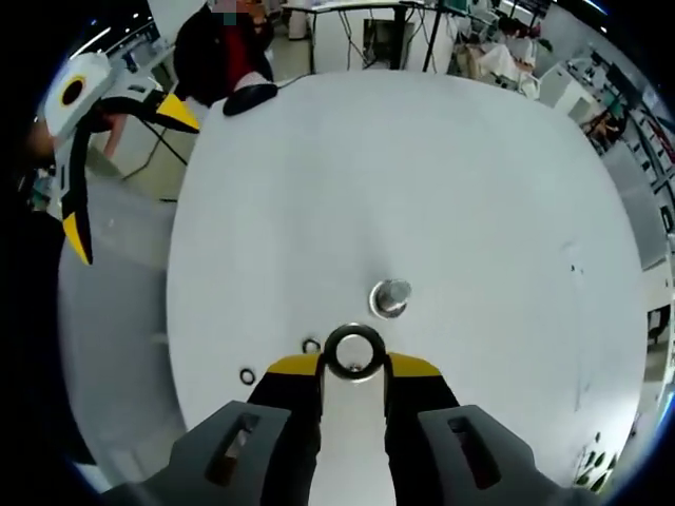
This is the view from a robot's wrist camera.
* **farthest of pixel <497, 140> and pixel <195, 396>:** Pixel <497, 140>.
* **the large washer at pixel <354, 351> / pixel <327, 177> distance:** 19.4cm.
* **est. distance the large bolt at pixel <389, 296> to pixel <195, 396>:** 24.5cm.
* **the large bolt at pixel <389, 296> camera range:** 14.6cm.
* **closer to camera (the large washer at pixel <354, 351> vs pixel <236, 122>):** The large washer at pixel <354, 351>.
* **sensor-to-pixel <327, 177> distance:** 25.4cm.
